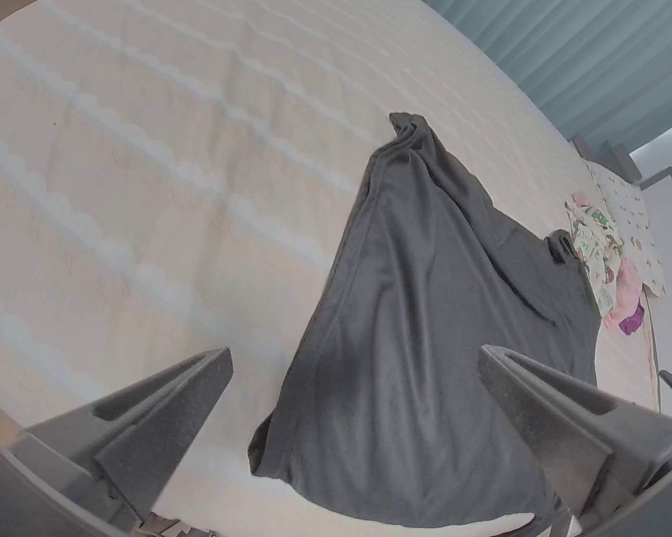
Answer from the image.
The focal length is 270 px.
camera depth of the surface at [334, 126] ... 10.0 in
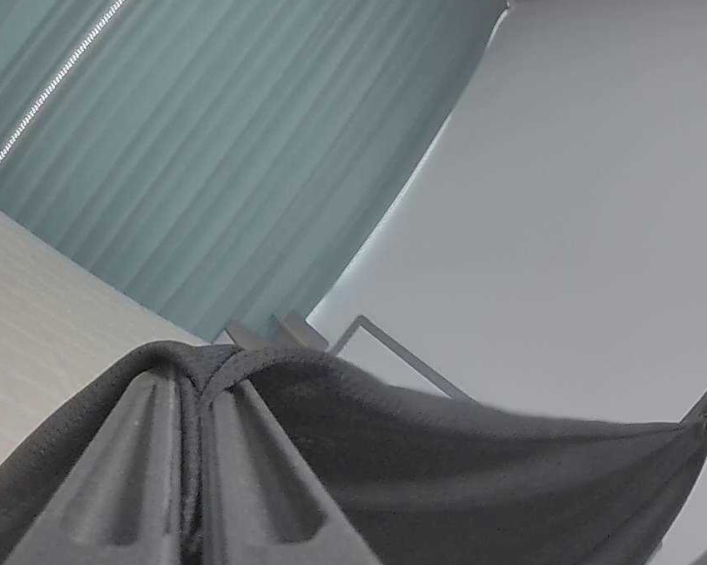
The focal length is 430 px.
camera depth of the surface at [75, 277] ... 47.2 in
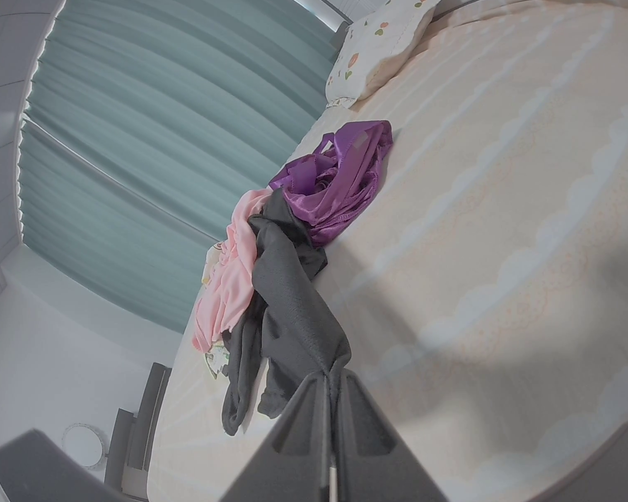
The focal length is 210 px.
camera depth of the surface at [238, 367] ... 9.4 in
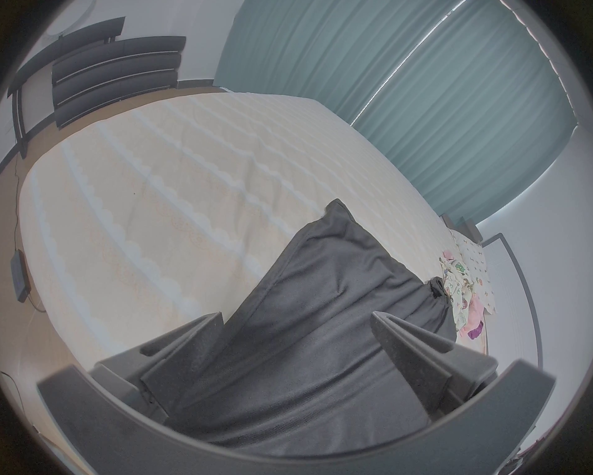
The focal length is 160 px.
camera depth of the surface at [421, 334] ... 2.2 in
